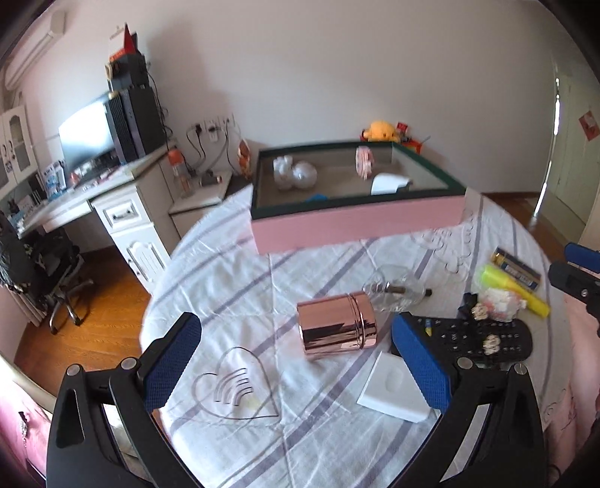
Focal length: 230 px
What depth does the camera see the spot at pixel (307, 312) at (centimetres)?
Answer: approximately 15.5 centimetres
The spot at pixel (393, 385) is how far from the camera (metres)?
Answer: approximately 0.121 metres
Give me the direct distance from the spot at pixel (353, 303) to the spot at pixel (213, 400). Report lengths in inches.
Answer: approximately 5.1 inches
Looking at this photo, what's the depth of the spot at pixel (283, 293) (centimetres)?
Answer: approximately 21.9 centimetres
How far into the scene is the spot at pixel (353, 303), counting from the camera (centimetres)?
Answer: approximately 15.5 centimetres
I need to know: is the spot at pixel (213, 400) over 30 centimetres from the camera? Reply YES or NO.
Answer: NO
